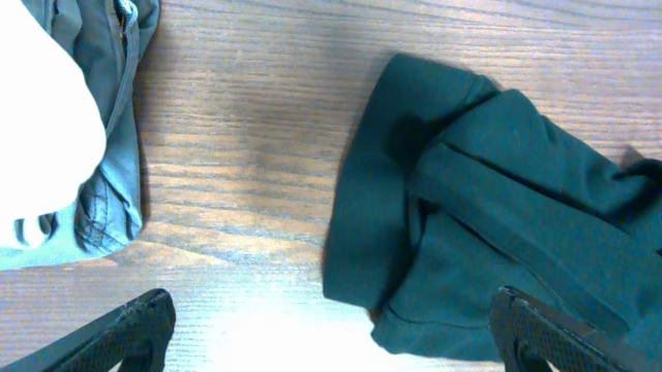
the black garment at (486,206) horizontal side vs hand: Right
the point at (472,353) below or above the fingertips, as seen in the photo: Below
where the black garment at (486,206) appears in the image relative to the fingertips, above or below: Above
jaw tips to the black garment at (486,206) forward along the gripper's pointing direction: 13 centimetres
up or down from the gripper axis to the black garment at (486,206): Down
